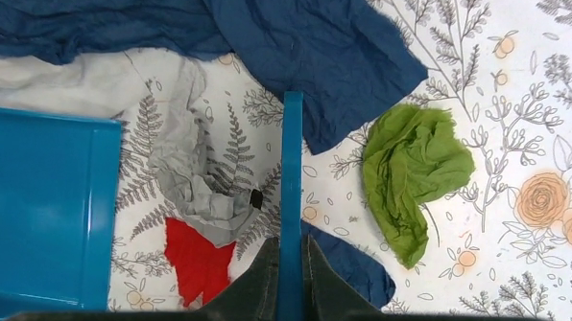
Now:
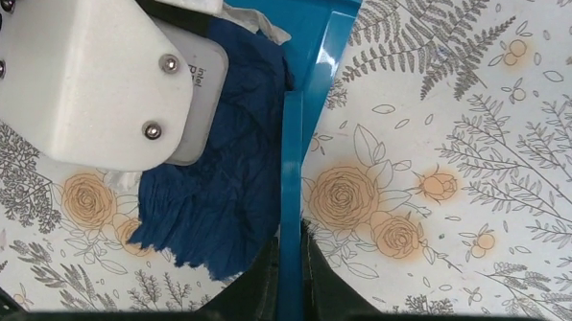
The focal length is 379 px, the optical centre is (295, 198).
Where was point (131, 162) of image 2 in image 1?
out of view
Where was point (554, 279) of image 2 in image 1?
out of view
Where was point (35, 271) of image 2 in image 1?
out of view
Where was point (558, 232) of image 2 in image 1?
out of view
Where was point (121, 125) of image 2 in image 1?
out of view
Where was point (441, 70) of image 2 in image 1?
[251, 235]
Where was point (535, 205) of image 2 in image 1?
out of view
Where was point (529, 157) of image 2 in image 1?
hidden
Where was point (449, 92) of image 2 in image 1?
hidden
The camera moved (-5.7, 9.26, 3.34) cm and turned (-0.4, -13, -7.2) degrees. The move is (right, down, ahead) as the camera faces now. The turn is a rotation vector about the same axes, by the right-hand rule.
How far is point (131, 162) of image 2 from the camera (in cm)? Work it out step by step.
Same point in image 1: out of view, so can't triangulate
Depth ≈ 11.4 cm
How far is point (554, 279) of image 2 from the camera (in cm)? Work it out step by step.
Same point in image 1: out of view, so can't triangulate
Depth ≈ 22.4 cm
